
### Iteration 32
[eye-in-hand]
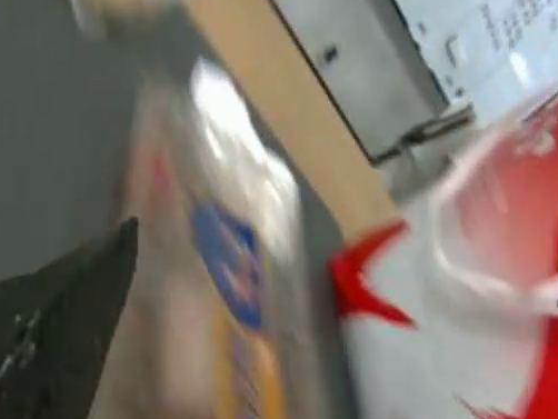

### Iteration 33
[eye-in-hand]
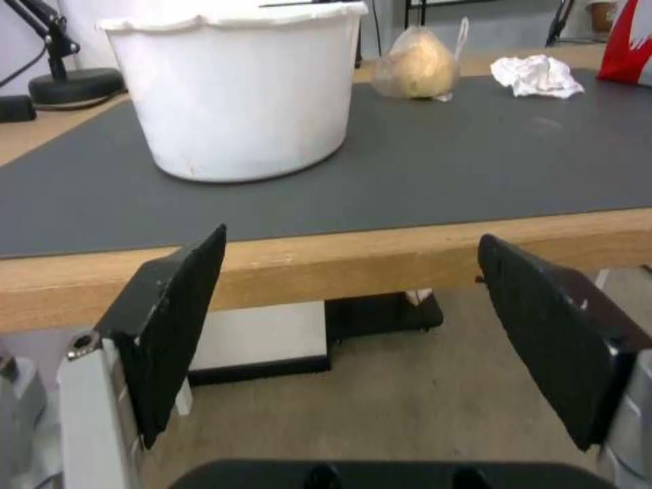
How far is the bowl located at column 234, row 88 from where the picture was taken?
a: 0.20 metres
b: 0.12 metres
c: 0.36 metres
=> a: 0.20 metres
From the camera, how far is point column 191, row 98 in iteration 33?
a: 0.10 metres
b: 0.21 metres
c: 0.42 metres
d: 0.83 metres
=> b: 0.21 metres
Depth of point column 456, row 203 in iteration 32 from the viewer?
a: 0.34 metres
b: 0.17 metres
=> a: 0.34 metres
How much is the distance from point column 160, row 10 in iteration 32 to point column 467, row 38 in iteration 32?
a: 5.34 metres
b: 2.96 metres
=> b: 2.96 metres
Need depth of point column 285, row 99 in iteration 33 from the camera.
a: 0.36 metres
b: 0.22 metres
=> b: 0.22 metres
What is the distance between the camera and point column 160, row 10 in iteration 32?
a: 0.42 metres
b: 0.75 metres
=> a: 0.42 metres
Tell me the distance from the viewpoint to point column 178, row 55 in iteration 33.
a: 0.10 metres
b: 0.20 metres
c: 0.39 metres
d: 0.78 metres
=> b: 0.20 metres
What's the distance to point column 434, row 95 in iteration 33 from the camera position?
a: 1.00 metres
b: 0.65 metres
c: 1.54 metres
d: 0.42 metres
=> d: 0.42 metres
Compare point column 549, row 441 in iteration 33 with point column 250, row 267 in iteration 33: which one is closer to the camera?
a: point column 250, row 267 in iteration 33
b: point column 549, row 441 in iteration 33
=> a: point column 250, row 267 in iteration 33
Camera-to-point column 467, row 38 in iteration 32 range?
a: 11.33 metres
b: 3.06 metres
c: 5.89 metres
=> b: 3.06 metres
